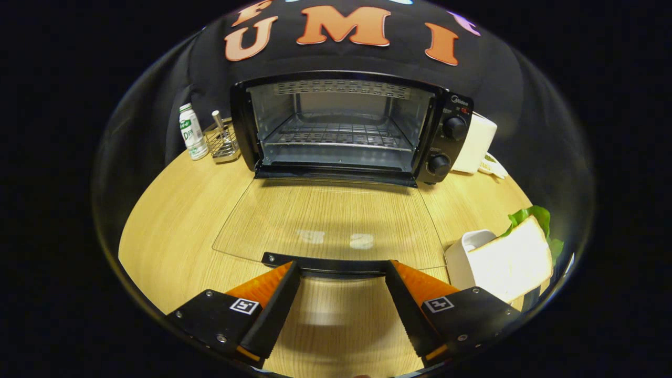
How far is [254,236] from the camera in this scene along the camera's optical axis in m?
0.201

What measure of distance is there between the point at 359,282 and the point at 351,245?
5.3 centimetres

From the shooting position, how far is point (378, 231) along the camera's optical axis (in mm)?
217

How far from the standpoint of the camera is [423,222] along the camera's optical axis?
23.0cm

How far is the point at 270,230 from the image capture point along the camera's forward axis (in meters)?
0.211

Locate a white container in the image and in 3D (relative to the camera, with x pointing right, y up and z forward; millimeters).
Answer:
(462, 252), at (136, -73, 148)

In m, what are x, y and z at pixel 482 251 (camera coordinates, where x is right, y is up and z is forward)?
(0.202, -0.090, 0.171)

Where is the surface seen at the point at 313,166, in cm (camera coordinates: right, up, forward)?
(-4.3, 5.2, 26.2)

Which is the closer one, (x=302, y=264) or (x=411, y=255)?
(x=302, y=264)

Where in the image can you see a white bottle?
[190, 131]

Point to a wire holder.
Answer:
(223, 142)

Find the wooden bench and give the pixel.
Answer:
(173, 210)

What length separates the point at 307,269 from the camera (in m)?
0.155

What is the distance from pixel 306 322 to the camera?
0.415 feet

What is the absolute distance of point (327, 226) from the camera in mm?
222

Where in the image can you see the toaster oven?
[346, 126]

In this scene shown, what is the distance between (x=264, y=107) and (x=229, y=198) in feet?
0.589

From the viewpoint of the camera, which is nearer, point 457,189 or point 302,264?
point 302,264

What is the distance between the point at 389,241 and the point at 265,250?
157 mm

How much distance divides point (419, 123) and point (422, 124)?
11 mm

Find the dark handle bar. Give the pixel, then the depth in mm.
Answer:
(325, 261), 162 mm

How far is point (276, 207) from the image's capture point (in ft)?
0.790
